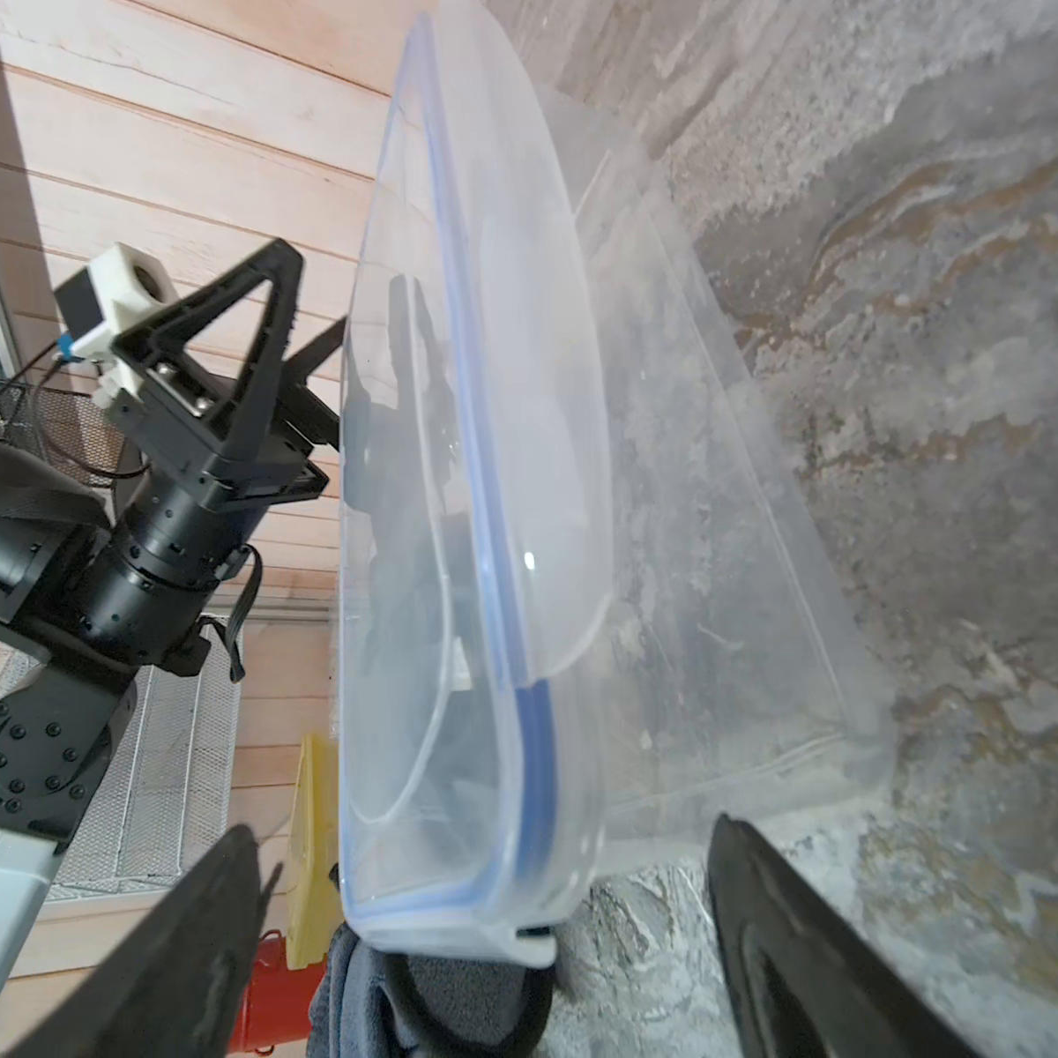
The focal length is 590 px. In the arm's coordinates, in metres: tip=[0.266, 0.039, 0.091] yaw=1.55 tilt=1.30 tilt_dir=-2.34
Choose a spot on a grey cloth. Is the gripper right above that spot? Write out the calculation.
Grey cloth: at (476, 1001)
Spot straight below the gripper: (869, 823)
Gap right in the picture ≈ -0.132 m
Gap up in the picture ≈ -0.077 m
Picture right, in the arm's axes = (cos(yaw), sin(yaw)) = (cos(1.55), sin(1.55)) = (0.021, 1.000)
Picture up, in the arm's axes = (-sin(yaw), cos(yaw)) = (-1.000, 0.021)
Move = gap right * picture right + gap up * picture up = -0.132 * (0.021, 1.000) + (-0.077) * (-1.000, 0.021) = (0.074, -0.134) m
Target = tip + move = (0.266, 0.039) + (0.074, -0.134) = (0.340, -0.095) m
Length of the move = sqrt(0.074^2 + (-0.134)^2) = 0.153 m
Lined up (within 0.02 m)? 0.153 >= 0.02, so no
